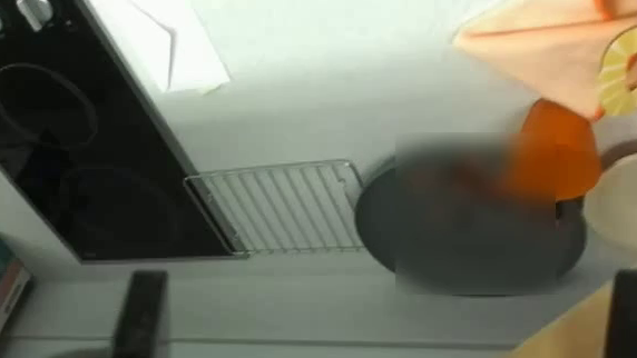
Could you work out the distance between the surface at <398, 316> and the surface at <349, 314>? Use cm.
6.8 centimetres

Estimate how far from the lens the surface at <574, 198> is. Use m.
0.899 metres

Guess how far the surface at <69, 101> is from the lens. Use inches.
39.0 inches

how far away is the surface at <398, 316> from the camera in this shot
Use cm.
108.2 centimetres

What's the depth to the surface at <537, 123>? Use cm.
81.2 centimetres

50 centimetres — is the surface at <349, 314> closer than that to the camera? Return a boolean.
false

